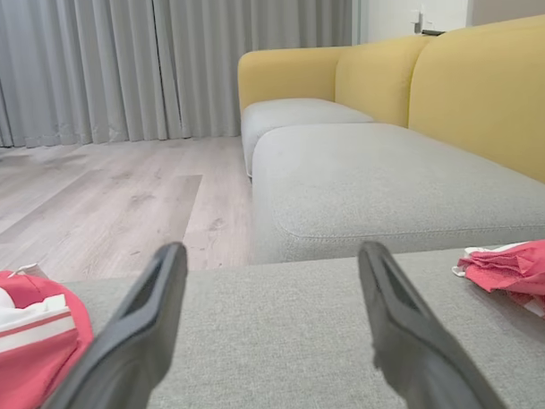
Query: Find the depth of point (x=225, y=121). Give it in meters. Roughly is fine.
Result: 3.70 meters
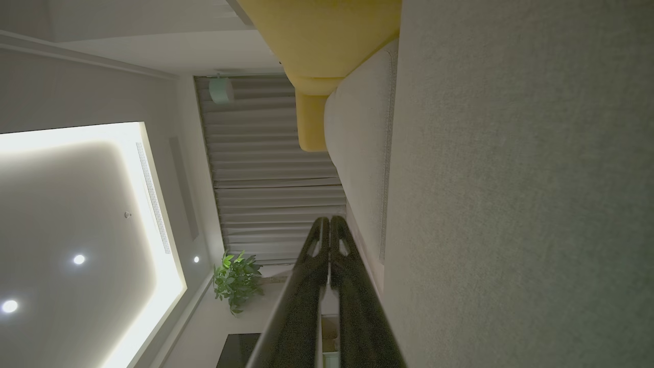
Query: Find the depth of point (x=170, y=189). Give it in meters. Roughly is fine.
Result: 3.23 meters
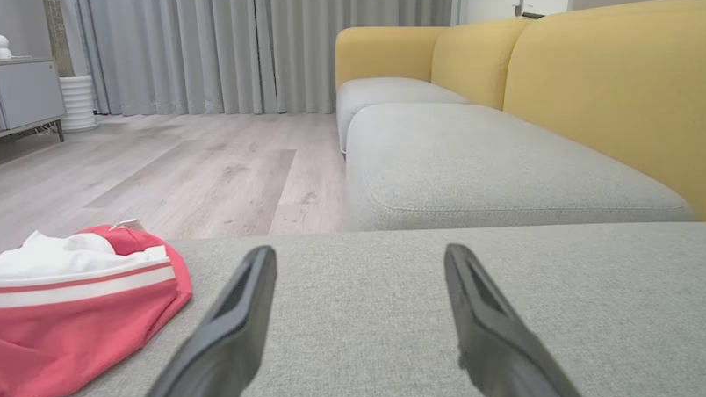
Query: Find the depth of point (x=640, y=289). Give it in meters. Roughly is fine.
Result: 0.33 meters
